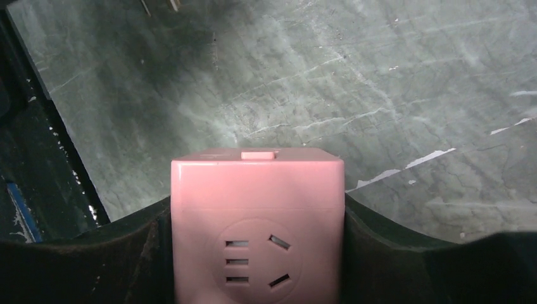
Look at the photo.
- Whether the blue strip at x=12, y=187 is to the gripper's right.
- No.
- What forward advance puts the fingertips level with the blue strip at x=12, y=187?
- 1.3 in ahead.
